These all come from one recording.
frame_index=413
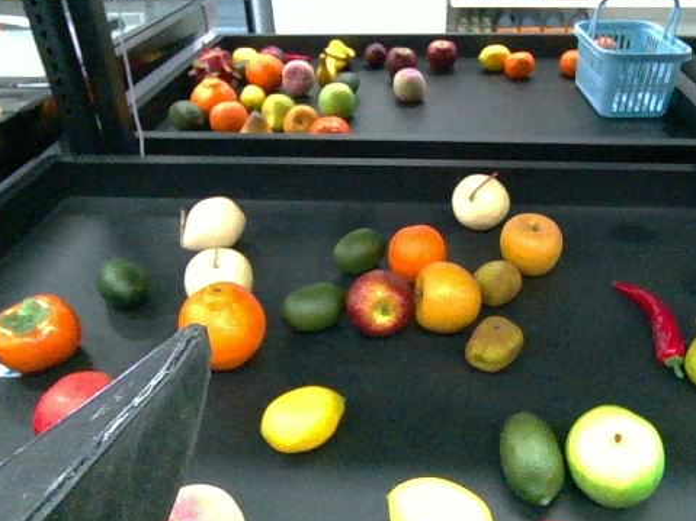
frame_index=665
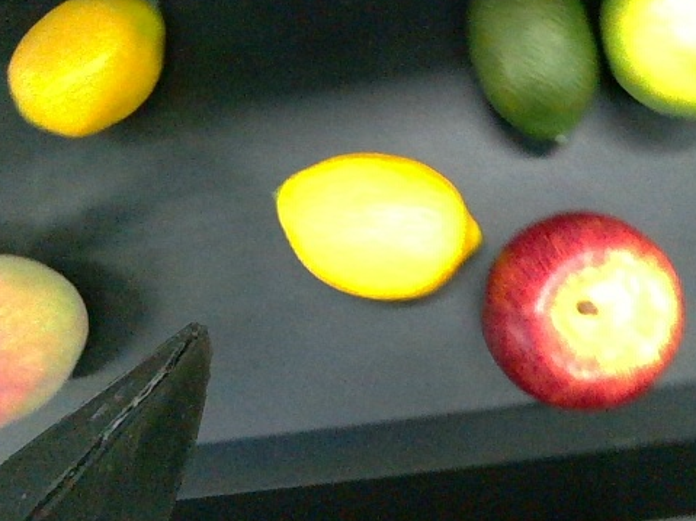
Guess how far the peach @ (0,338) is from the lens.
0.260 meters
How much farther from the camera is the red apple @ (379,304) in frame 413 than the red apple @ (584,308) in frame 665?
0.453 meters
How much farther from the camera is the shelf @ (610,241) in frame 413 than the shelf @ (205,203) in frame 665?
0.567 meters
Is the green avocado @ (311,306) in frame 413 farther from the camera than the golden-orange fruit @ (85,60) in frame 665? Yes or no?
yes
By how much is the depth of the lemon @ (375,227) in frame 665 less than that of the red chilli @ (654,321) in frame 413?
0.446 meters
